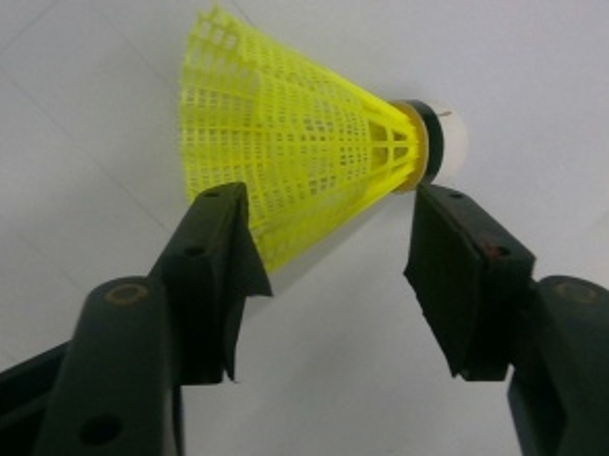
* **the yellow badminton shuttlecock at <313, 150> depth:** 11.5 cm
